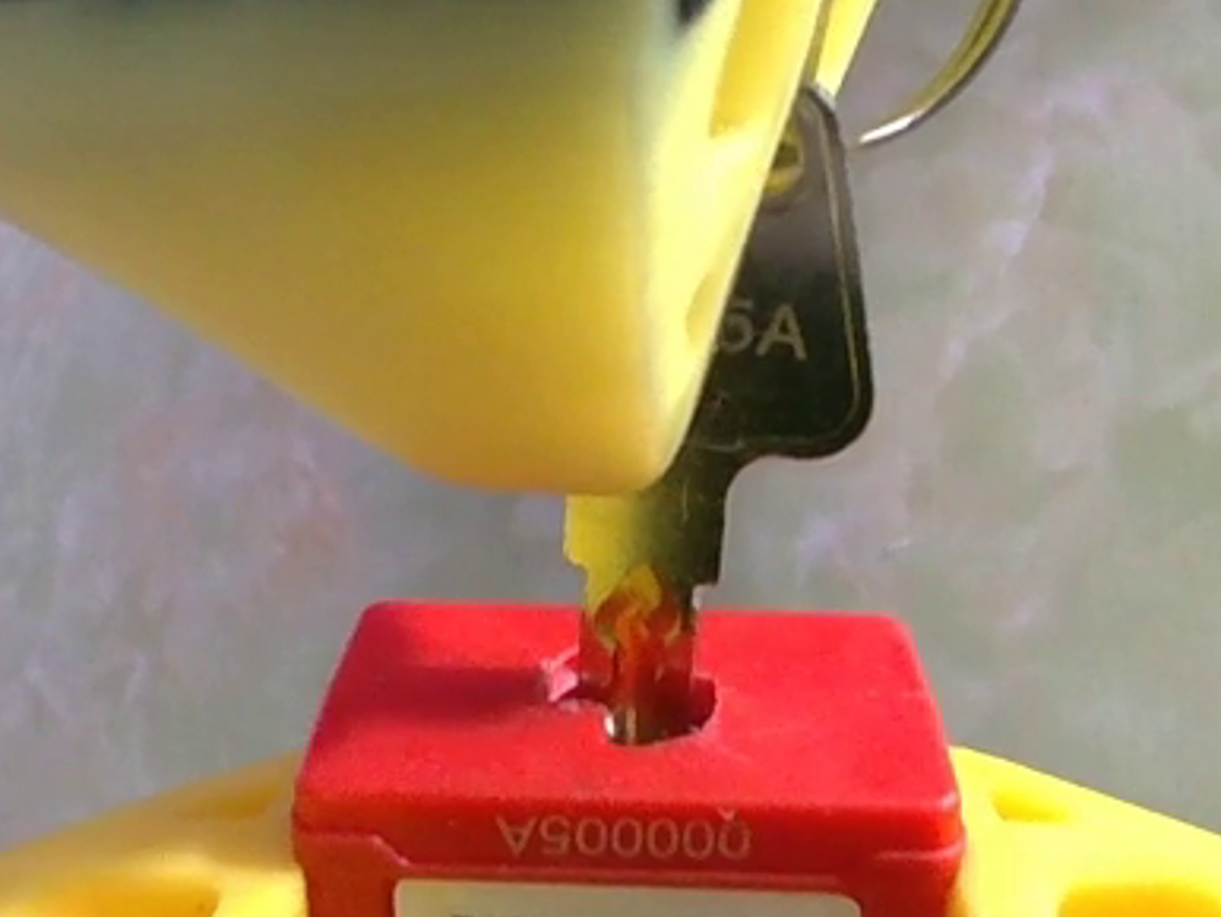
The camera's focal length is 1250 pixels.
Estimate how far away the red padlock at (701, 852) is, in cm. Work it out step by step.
Real size ~ 3.7 cm
Endpoints: (295, 852), (963, 852)
Size in pixels = 963 - 295 = 668 px
Depth = focal length * real size / size in pixels = 1250 * 3.7 / 668 = 6.9 cm
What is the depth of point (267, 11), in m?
0.040
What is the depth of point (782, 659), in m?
0.081
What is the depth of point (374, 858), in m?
0.070
